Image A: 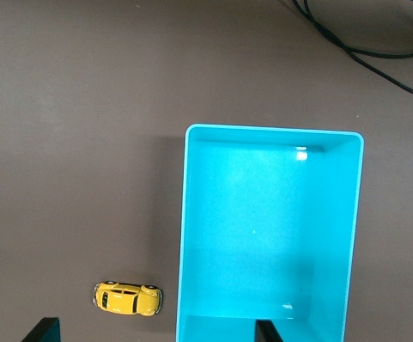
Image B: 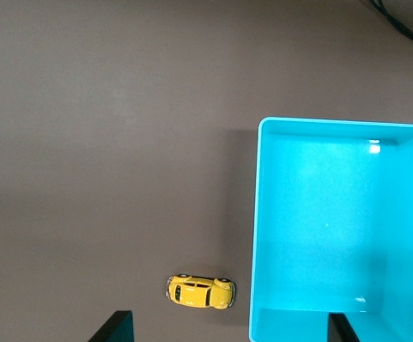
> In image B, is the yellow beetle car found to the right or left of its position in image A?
right
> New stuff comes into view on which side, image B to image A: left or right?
right
